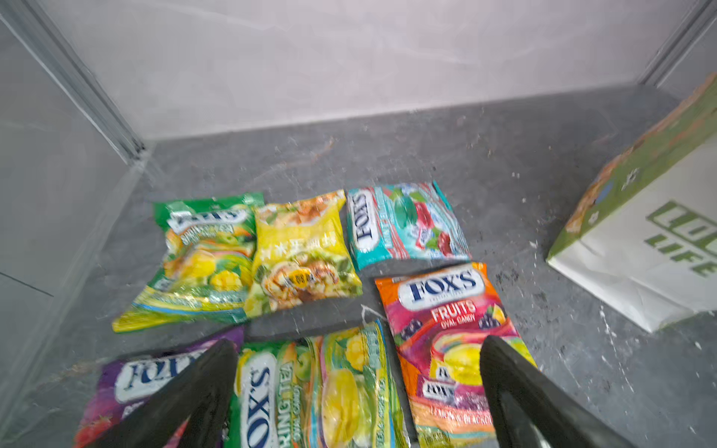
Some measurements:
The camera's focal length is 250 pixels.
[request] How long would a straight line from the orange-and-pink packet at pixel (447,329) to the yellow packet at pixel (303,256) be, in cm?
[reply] 16.3 centimetres
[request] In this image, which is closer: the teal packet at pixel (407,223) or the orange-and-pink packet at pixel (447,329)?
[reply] the orange-and-pink packet
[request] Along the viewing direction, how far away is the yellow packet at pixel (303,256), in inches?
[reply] 10.9 inches
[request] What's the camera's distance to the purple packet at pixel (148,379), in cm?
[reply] 22.8 centimetres
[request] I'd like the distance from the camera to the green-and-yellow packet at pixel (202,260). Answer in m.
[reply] 0.284 metres
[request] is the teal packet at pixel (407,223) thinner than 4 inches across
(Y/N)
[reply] N
